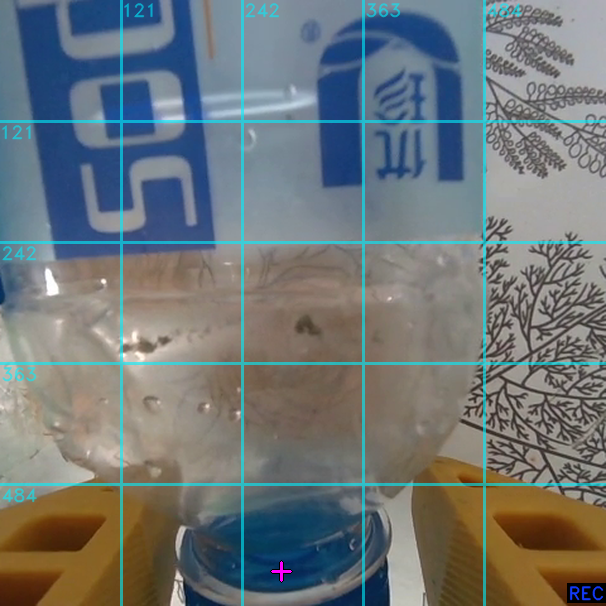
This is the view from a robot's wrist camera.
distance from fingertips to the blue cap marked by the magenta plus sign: 19 millimetres
